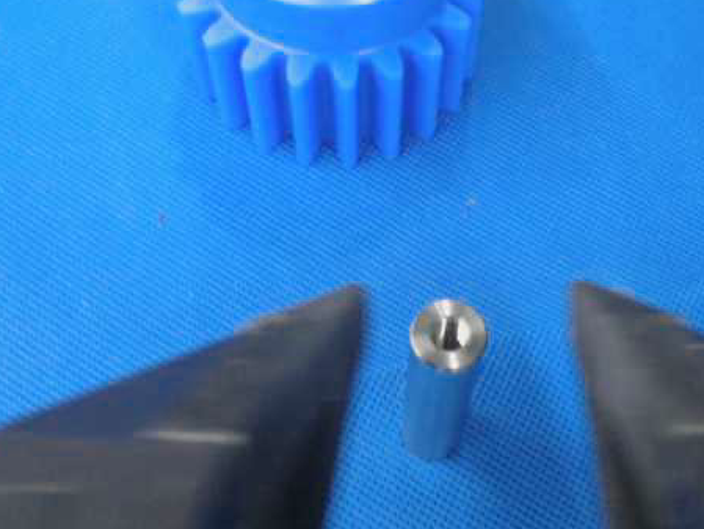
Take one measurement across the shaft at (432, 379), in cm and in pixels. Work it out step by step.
True size ≈ 1.1 cm
Edge pixels: (407, 377), (474, 383)
Size in the image = sqrt((474 - 407)^2 + (383 - 377)^2) = 67 px
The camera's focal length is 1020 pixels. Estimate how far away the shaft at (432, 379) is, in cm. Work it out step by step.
Depth = focal length * true size / size in the image = 1020 * 1.1 / 67 = 16.7 cm
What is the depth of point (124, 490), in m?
0.082
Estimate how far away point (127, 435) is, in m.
0.092
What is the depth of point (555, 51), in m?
0.241
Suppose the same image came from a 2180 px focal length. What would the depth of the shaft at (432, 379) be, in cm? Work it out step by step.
Depth = focal length * true size / size in the image = 2180 * 1.1 / 67 = 35.8 cm
